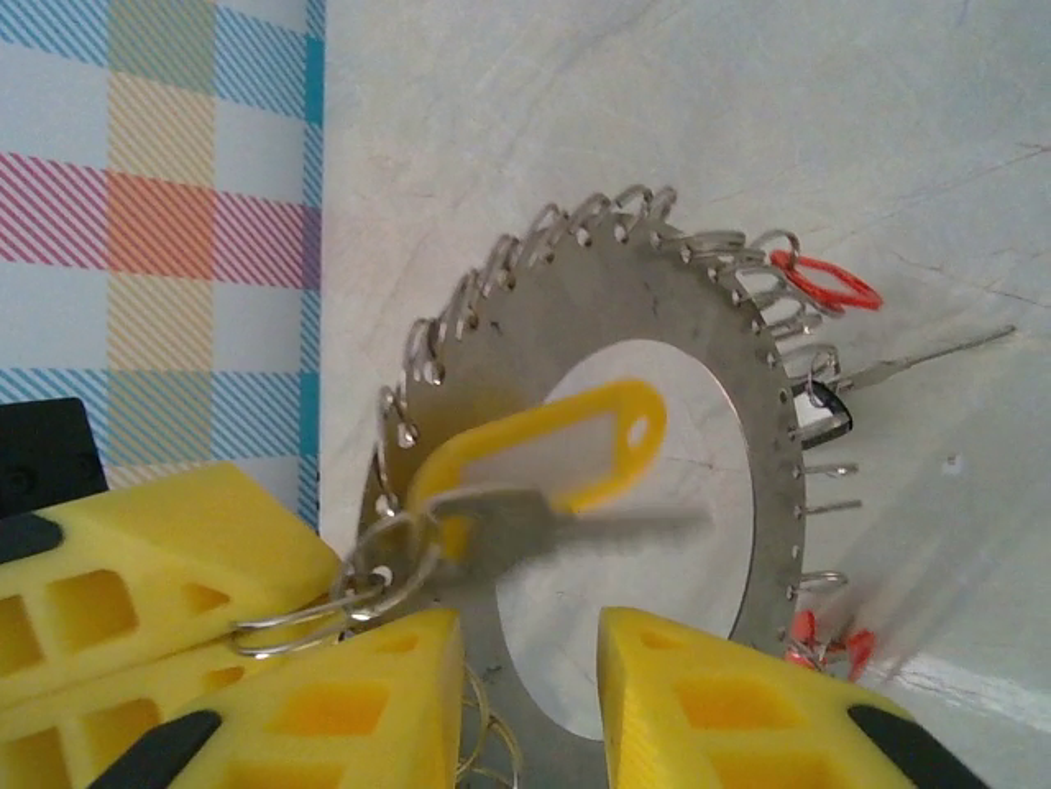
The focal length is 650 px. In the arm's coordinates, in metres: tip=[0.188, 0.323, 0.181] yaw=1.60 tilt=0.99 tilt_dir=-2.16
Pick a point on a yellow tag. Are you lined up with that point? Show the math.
Yellow tag: pixel (578, 447)
Spot straight below the gripper: (956, 521)
Offset right in the image ≈ -0.012 m
Offset up in the image ≈ 0.026 m
Image right, in the arm's axes = (cos(yaw), sin(yaw)) = (cos(1.60), sin(1.60)) = (-0.029, 1.000)
Image up, in the arm's axes = (-sin(yaw), cos(yaw)) = (-1.000, -0.029)
Move = offset right * image right + offset up * image up = -0.012 * (-0.029, 1.000) + 0.026 * (-1.000, -0.029) = (-0.026, -0.013) m
New position = tip + move = (0.188, 0.323) + (-0.026, -0.013) = (0.162, 0.310) m
Distance to move = sqrt((-0.026)^2 + (-0.013)^2) = 0.029 m
Lined up (within 0.02 m)? 0.029 >= 0.02, so no
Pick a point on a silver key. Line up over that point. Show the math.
Silver key: pixel (881, 370)
Spot straight below the gripper: (956, 521)
Offset right in the image ≈ -0.020 m
Offset up in the image ≈ 0.048 m
Image right, in the arm's axes = (cos(yaw), sin(yaw)) = (cos(1.60), sin(1.60)) = (-0.029, 1.000)
Image up, in the arm's axes = (-sin(yaw), cos(yaw)) = (-1.000, -0.029)
Move = offset right * image right + offset up * image up = -0.020 * (-0.029, 1.000) + 0.048 * (-1.000, -0.029) = (-0.047, -0.021) m
New position = tip + move = (0.188, 0.323) + (-0.047, -0.021) = (0.141, 0.302) m
Distance to move = sqrt((-0.047)^2 + (-0.021)^2) = 0.051 m
Lined up before the move (within 0.02 m)? 0.051 >= 0.02, so no
